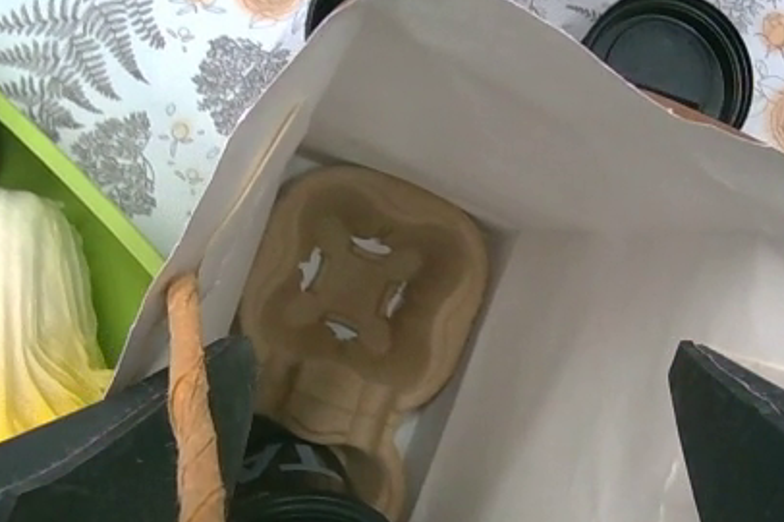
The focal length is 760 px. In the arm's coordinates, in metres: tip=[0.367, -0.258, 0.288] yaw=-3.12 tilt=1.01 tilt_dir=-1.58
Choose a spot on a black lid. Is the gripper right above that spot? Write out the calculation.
Black lid: pixel (667, 39)
Spot straight below the gripper: (449, 364)
Error right in the image ~ 0.113 m
Error up in the image ~ 0.168 m
Image right, in the arm's axes = (cos(yaw), sin(yaw)) = (cos(-3.12), sin(-3.12)) = (-1.000, -0.022)
Image up, in the arm's axes = (-sin(yaw), cos(yaw)) = (0.022, -1.000)
Move = error right * image right + error up * image up = 0.113 * (-1.000, -0.022) + 0.168 * (0.022, -1.000) = (-0.109, -0.170) m
New position = tip + move = (0.367, -0.258) + (-0.109, -0.170) = (0.258, -0.428) m
Distance to move = sqrt((-0.109)**2 + (-0.170)**2) = 0.202 m
Lined up (within 0.02 m)? 0.202 >= 0.02, so no
